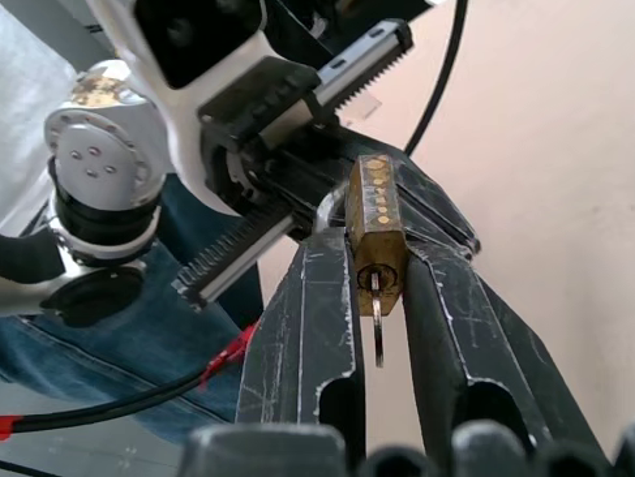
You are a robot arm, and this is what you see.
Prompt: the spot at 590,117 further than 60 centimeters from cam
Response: No.

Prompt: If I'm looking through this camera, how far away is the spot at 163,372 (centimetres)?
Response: Looks like 62.5 centimeters.

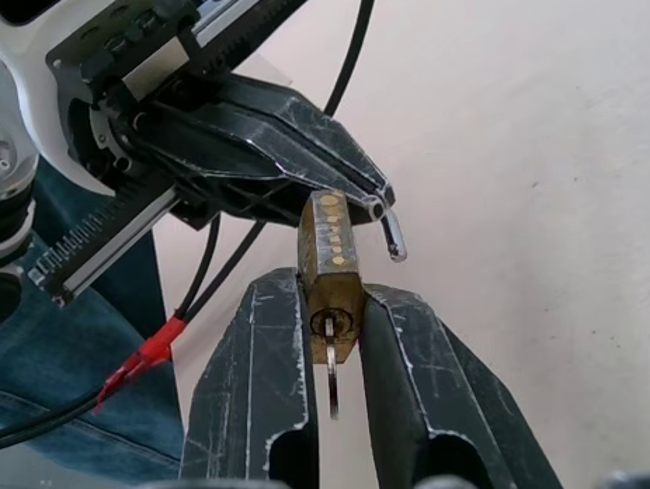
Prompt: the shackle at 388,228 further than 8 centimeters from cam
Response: Yes.

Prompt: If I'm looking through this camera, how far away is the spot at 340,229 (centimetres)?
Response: Looks like 9.6 centimeters.

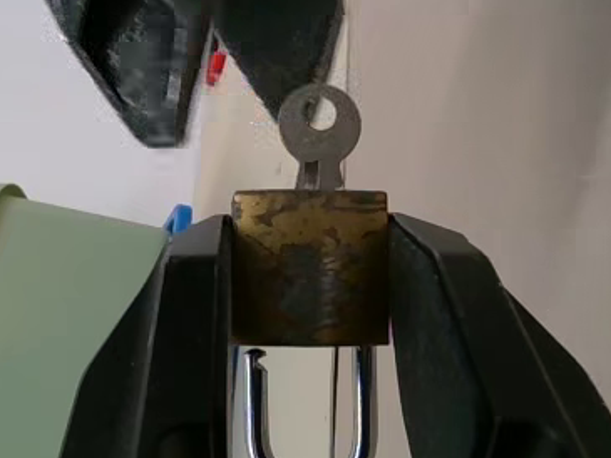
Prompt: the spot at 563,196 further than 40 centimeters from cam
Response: No.

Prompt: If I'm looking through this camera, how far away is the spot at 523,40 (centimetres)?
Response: Looks like 22.7 centimeters.

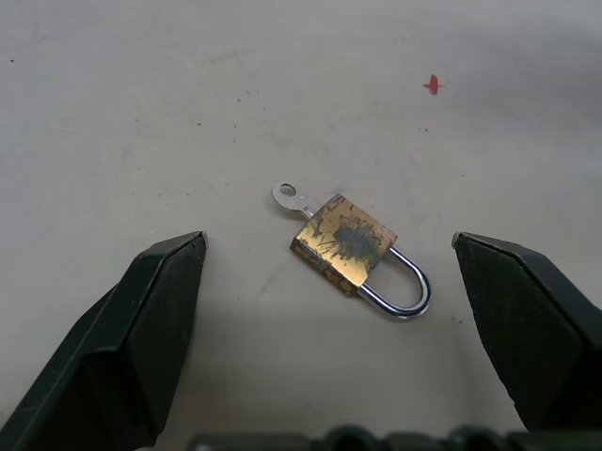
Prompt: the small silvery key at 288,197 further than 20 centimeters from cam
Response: No.

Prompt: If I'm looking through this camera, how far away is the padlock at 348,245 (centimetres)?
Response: Looks like 10.7 centimeters.

